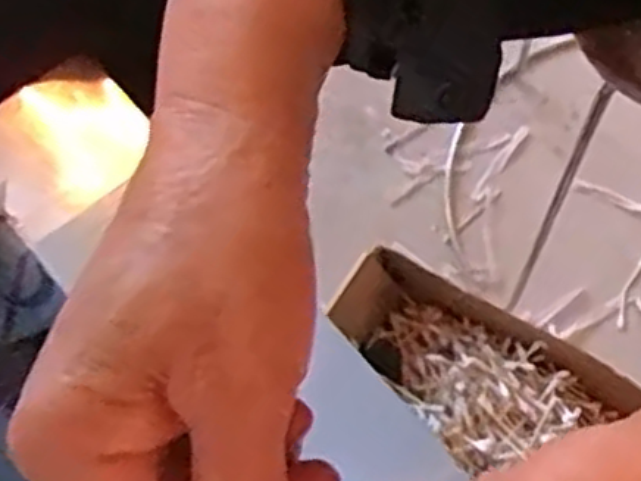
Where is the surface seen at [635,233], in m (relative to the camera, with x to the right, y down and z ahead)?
(0.281, -0.006, 0.804)

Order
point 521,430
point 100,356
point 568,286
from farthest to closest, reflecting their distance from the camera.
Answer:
point 568,286 → point 521,430 → point 100,356

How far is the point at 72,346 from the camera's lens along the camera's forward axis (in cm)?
21.3

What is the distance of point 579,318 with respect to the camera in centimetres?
78.8

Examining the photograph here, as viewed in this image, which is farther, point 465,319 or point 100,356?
point 465,319

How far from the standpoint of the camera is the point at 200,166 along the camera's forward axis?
0.713 ft

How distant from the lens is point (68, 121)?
0.381 meters

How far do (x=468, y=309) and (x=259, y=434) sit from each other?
1.881 ft

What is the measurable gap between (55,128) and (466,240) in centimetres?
51.0

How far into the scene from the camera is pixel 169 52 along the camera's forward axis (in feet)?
0.769

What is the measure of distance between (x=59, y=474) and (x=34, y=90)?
0.689ft

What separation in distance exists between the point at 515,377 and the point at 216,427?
21.76 inches

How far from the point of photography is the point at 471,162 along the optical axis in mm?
850

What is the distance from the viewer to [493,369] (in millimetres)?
738

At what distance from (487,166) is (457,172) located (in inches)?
1.09

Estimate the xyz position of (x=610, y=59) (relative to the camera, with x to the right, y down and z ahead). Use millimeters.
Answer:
(128, -80, 399)

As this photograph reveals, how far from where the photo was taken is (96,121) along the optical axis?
1.251 feet

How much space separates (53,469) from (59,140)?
7.89 inches

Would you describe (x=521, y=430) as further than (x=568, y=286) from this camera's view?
No

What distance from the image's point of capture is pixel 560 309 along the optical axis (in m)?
0.791

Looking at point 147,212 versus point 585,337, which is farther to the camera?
point 585,337

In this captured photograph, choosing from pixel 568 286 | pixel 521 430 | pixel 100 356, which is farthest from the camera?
pixel 568 286

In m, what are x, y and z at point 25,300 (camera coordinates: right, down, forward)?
(-0.104, 0.022, 0.356)
